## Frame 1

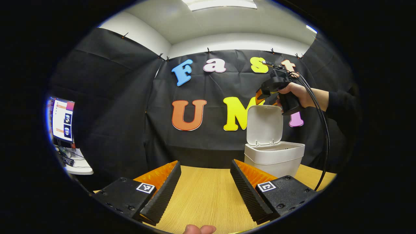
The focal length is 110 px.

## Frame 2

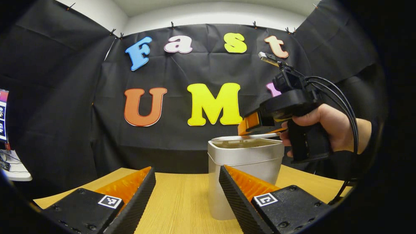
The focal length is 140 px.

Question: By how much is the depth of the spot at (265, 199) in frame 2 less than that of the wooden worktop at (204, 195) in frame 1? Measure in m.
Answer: 0.277 metres

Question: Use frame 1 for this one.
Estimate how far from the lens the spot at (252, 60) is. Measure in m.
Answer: 0.813 metres

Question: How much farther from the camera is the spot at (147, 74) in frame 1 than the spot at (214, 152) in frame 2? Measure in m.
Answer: 0.503 metres

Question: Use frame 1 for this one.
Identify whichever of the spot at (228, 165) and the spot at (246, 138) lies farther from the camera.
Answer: the spot at (228, 165)

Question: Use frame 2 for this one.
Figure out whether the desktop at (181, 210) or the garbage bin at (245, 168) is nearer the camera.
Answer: the garbage bin

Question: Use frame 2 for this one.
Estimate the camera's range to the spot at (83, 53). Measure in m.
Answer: 0.516 metres

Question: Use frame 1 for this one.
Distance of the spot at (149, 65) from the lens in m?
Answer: 0.815 metres

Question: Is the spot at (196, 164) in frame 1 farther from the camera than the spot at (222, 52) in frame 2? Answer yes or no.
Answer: no

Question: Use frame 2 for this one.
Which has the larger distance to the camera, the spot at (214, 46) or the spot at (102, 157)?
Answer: the spot at (214, 46)

